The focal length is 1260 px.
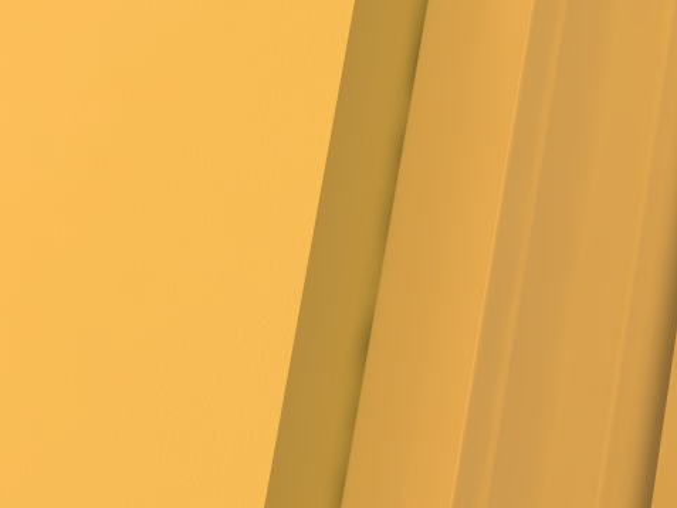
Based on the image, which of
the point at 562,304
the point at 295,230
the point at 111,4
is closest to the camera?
the point at 295,230

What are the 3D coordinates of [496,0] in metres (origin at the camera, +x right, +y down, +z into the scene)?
(0.08, -0.14, 0.68)

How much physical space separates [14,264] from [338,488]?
0.26 metres

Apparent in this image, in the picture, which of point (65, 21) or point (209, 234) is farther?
point (65, 21)

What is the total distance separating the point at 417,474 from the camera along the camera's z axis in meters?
0.64

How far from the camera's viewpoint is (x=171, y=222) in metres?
0.70

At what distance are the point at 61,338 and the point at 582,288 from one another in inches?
11.9

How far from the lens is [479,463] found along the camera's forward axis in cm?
64

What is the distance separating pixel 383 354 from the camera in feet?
2.19

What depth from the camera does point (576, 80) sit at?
693 mm

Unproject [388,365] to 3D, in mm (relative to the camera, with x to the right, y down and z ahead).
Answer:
(26, 59, 665)

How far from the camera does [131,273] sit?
713 mm

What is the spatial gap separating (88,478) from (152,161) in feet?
0.60

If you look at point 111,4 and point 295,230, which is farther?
point 111,4

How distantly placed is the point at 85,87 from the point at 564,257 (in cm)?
31

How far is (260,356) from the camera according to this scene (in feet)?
2.11

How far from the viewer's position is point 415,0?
698 millimetres

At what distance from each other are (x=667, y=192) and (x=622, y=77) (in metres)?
0.07

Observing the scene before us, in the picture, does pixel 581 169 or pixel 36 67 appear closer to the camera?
pixel 581 169

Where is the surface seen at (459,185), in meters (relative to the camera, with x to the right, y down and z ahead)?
(0.06, -0.04, 0.66)

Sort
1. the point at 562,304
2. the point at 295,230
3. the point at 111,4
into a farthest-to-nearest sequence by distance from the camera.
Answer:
the point at 111,4, the point at 562,304, the point at 295,230

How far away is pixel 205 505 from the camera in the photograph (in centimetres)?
64

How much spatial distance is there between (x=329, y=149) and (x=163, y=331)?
14cm
